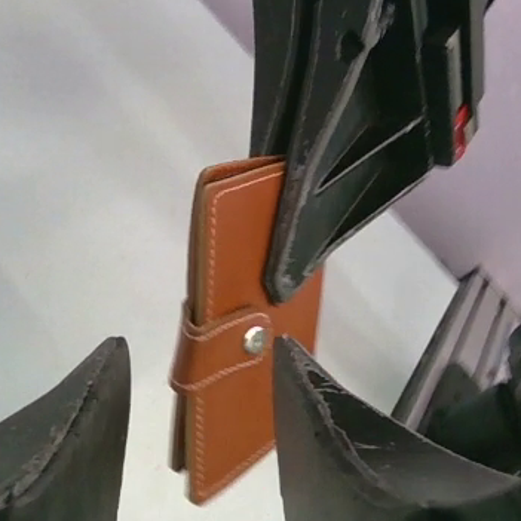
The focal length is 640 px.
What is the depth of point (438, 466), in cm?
7.5
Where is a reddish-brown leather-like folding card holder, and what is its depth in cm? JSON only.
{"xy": [232, 318], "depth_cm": 19.4}
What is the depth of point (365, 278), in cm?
58.3
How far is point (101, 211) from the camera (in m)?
0.425
